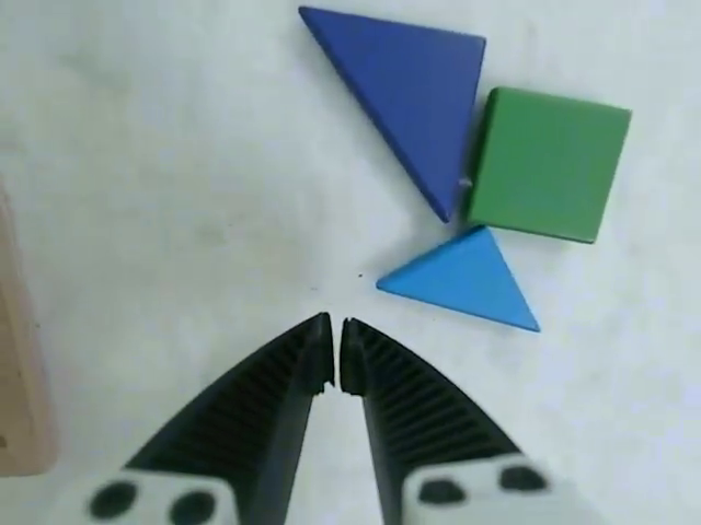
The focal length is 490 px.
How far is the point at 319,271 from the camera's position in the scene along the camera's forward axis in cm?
14.5

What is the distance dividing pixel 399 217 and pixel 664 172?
0.074 m

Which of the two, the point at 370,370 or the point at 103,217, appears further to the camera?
the point at 103,217

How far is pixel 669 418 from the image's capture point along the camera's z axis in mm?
152

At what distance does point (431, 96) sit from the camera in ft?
0.421

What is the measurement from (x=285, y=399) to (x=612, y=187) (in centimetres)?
10.6

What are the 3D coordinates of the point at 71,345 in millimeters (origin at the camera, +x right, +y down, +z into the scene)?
(-88, 25, 151)

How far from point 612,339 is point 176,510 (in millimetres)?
128

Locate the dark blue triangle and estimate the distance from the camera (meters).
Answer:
(411,81), 0.128 meters

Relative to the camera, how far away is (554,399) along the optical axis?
0.152 m

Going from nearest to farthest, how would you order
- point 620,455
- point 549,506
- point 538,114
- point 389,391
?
1. point 549,506
2. point 389,391
3. point 538,114
4. point 620,455

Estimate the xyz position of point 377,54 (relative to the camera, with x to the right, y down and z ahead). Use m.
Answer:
(0.004, -0.053, 0.127)

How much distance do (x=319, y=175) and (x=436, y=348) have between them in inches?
2.45

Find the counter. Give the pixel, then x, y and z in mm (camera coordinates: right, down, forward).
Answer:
[164,164], at (-55, -28, 140)

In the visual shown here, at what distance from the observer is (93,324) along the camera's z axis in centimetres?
15.0

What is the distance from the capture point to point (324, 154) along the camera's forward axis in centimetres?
13.8

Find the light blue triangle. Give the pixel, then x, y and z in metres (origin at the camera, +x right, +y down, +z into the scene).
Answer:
(467, 281), at (0.029, 0.005, 0.137)

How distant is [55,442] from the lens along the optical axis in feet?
0.515

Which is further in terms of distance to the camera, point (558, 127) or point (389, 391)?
point (558, 127)

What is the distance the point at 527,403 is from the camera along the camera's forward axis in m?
0.153
